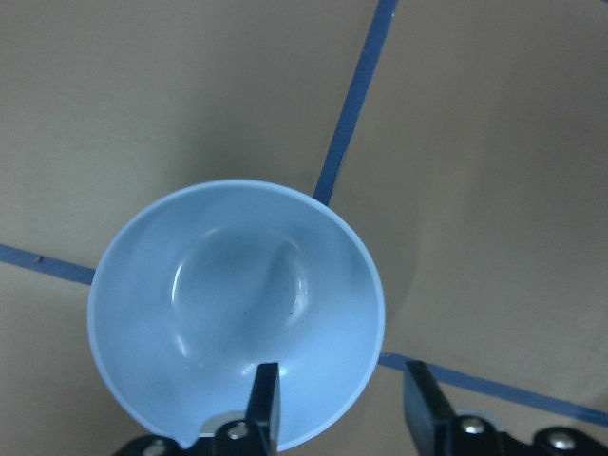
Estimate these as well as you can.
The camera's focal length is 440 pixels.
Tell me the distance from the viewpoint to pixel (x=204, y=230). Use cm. 23.6
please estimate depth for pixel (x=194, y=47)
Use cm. 23.3
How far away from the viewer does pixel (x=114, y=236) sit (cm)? 24.8
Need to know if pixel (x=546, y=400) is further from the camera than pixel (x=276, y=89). yep
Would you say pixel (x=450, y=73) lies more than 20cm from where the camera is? yep
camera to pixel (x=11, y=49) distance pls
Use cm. 22.7
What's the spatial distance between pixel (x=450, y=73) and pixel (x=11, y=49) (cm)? 23.3
